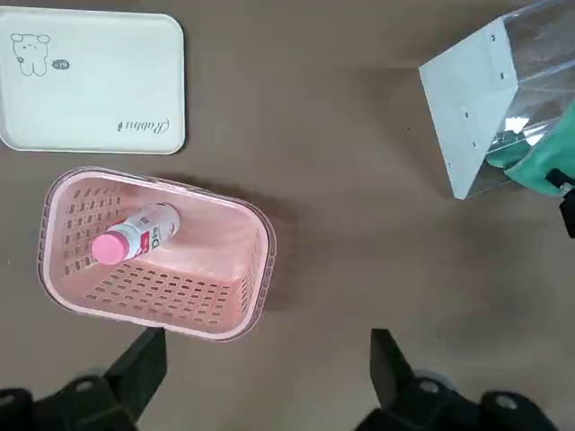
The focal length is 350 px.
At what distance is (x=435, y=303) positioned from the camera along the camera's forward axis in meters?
0.66

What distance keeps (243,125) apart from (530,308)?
0.65 metres

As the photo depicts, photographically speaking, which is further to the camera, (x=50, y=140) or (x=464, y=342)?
(x=464, y=342)

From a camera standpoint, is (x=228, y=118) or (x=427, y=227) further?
(x=427, y=227)

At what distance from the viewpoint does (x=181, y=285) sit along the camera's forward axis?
0.59 m

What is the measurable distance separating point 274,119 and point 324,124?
87 millimetres

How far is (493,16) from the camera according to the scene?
1.894ft

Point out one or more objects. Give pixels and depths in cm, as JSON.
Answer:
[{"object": "basket", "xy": [162, 297], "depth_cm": 53.9}]

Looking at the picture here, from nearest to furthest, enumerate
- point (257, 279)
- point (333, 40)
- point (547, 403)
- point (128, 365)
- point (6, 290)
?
1. point (128, 365)
2. point (257, 279)
3. point (333, 40)
4. point (6, 290)
5. point (547, 403)

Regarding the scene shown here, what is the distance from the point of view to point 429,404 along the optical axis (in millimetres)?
89

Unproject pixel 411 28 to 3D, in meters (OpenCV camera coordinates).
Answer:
(0.205, -0.321, 0.576)

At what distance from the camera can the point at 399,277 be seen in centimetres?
65.1

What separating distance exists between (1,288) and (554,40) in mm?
949

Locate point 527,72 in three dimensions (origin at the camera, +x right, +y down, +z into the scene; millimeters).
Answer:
(293, -182, 424)

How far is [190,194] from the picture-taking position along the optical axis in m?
0.45

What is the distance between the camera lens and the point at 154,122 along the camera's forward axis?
584 millimetres

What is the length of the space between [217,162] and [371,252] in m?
0.32

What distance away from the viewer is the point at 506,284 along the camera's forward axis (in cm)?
66.0
